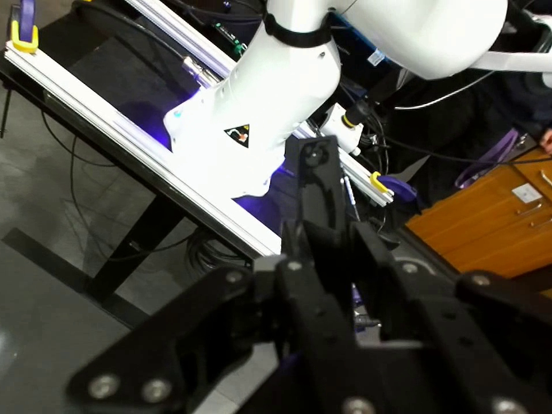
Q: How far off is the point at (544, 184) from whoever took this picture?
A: 185.8 cm.
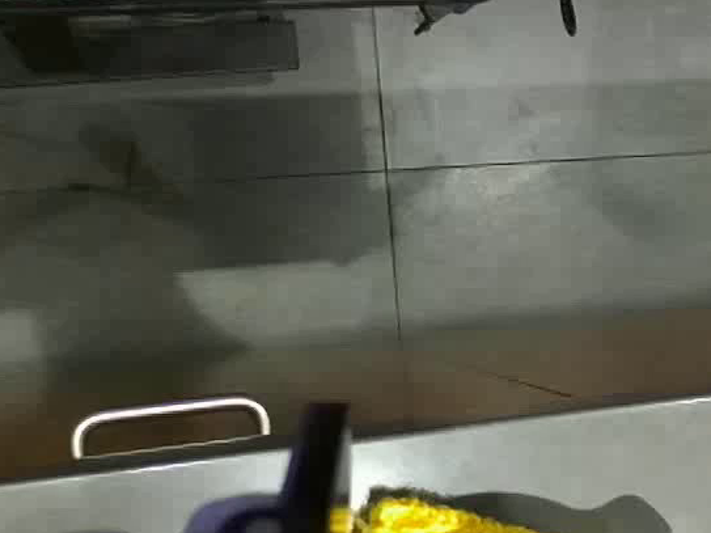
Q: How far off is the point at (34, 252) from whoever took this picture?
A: 127.1 cm.
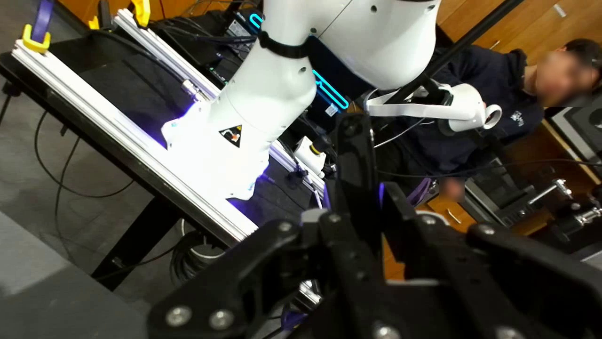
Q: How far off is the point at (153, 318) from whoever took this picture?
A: 8.1 cm.
